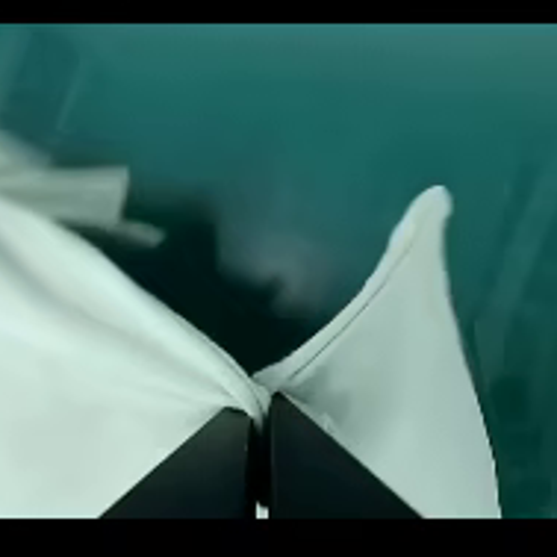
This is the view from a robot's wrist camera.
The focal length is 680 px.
### Estimate how far from the lens the spot at <228, 458> is. (Unit: millimeters)
123 millimeters

### Find the depth of the spot at <281, 417>. (Unit: millimeters)
145 millimeters

### Checking: how far is the spot at <131, 493> from my camera right now? (Unit: millimeters)
106 millimeters

### How much distance separates the camera from the spot at <237, 437>? (Unit: millimeters)
133 millimeters

### Camera-wise, the spot at <181, 487> or the spot at <284, 422>, which is closer?
the spot at <181, 487>

### How much distance lies between the spot at <284, 422> and the spot at <281, 417>, point to point? (Unit: millimeters)
4 millimeters

